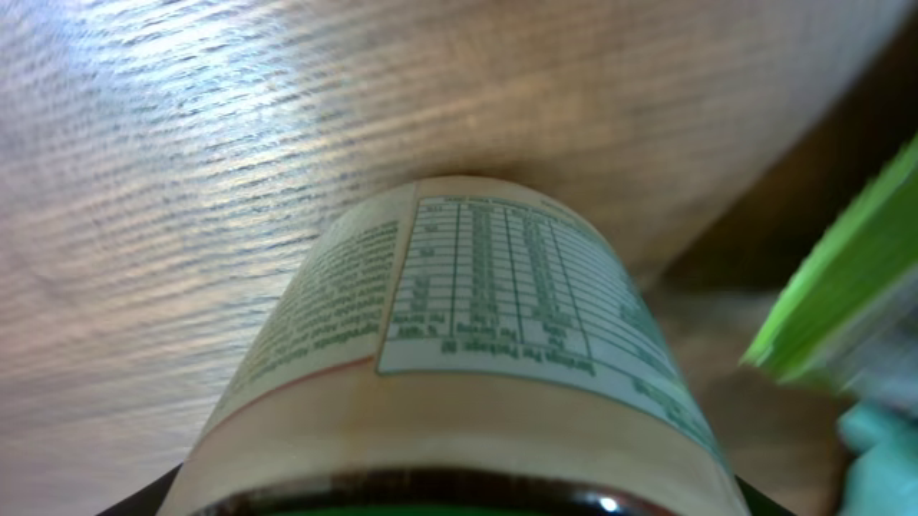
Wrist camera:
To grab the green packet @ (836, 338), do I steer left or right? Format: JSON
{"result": "right"}
